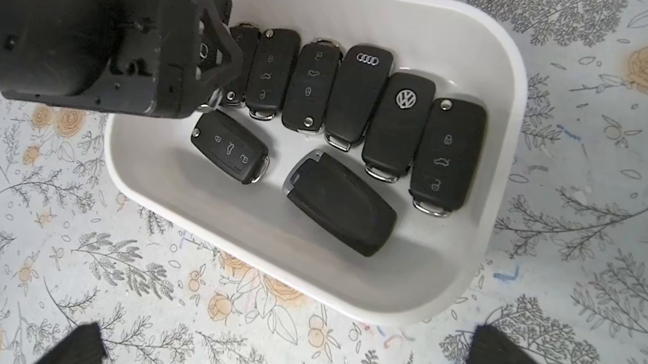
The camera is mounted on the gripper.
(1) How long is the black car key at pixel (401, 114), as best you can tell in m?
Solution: 0.069 meters
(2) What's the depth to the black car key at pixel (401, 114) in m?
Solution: 0.247 meters
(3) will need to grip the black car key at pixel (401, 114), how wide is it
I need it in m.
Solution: 0.032 meters
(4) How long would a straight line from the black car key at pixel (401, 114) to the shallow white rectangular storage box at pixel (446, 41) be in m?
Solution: 0.049 meters
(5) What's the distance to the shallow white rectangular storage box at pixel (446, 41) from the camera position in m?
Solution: 0.229 meters
